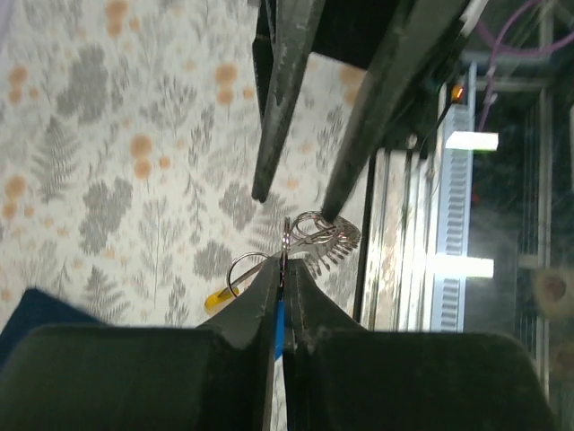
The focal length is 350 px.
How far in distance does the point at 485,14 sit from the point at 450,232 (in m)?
0.34

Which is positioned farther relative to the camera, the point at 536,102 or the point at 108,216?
the point at 108,216

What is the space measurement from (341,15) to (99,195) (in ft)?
1.78

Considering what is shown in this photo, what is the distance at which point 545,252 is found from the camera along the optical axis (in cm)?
44.3

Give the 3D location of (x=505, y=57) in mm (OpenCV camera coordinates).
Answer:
(313, -235, 499)

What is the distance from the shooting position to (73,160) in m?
0.58

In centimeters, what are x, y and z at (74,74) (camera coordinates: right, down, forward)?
(-38.3, -25.9, 61.6)

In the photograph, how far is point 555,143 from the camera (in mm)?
466

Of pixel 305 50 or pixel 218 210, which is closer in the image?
pixel 305 50

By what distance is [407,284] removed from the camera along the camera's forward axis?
1.524 ft

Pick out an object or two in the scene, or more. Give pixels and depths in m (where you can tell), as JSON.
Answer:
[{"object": "thin grey metal keyring", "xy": [230, 271]}, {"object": "blue-tagged key", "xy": [279, 328]}, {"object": "yellow plastic key tag", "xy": [217, 299], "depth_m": 0.492}]

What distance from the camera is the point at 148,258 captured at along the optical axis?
1.737 ft

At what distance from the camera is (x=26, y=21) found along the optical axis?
65.8 cm

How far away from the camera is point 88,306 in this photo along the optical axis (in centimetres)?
53.0

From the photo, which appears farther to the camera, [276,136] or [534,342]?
[534,342]

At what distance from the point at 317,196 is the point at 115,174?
33.3cm

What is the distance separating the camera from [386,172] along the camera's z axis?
0.50 meters

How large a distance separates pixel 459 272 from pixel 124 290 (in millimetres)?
481
